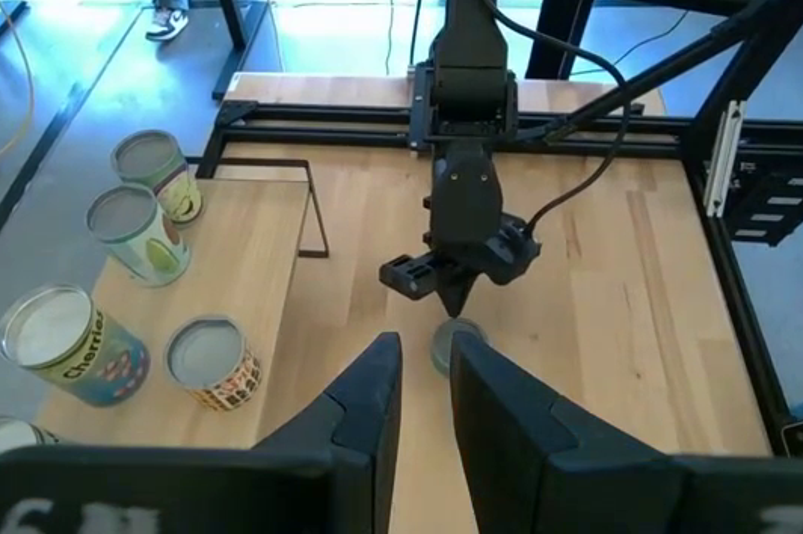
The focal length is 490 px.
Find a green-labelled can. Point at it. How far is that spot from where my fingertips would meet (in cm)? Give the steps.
Where the fingertips would meet: pixel (422, 352), depth ≈ 11.0 cm
Green-labelled can: pixel (129, 224), depth ≈ 43.3 cm
Forward = object depth - fingertip depth = 43.3 - 11.0 = 32.3 cm
Right of the fingertips ≈ -23.1 cm
Down from the fingertips ≈ -5.8 cm
Total distance = √(forward² + right² + down²) = √(32.3² + (-23.1)² + (-5.8)²) = 40.1 cm
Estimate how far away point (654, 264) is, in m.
0.642
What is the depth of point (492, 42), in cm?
41.1
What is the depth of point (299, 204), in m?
0.538
